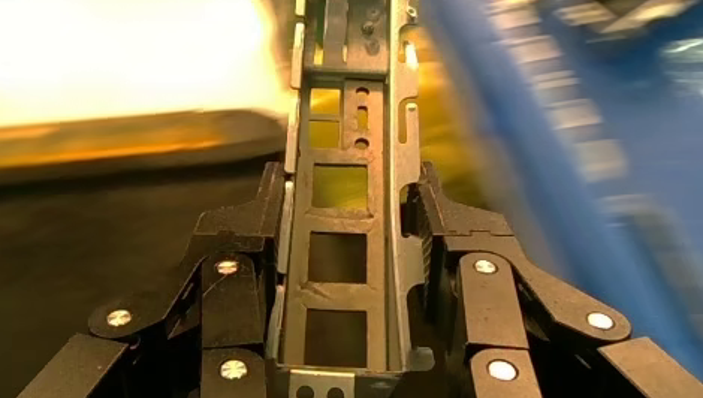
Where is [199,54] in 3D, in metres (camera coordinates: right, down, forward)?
(-0.156, -0.148, 0.654)

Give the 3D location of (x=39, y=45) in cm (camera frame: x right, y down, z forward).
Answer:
(-30.8, -15.1, 62.0)

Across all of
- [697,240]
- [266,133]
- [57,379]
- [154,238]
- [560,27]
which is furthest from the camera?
[266,133]

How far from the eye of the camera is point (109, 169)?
0.54 m

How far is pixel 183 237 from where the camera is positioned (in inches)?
20.48

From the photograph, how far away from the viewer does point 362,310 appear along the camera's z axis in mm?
125

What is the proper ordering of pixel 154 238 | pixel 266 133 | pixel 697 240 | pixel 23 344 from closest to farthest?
pixel 697 240 → pixel 23 344 → pixel 154 238 → pixel 266 133

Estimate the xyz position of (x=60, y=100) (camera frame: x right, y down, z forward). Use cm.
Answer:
(-27.0, -9.1, 58.6)

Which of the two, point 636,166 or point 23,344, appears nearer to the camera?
point 636,166

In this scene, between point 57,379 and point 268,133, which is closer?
point 57,379

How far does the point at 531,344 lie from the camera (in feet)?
0.33

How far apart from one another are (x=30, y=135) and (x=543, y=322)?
21.33 inches

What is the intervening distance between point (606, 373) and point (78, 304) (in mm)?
449

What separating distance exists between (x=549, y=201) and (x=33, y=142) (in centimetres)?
46.7

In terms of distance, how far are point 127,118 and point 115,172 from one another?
0.06 m

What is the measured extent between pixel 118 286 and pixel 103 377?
0.43m

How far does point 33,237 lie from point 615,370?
49.3 cm

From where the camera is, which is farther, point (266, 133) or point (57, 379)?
point (266, 133)

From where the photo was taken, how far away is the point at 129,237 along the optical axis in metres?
0.51

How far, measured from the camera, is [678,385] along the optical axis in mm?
86

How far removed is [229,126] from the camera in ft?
1.95

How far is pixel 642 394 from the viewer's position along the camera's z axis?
8.5cm

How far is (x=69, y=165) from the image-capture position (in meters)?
0.53
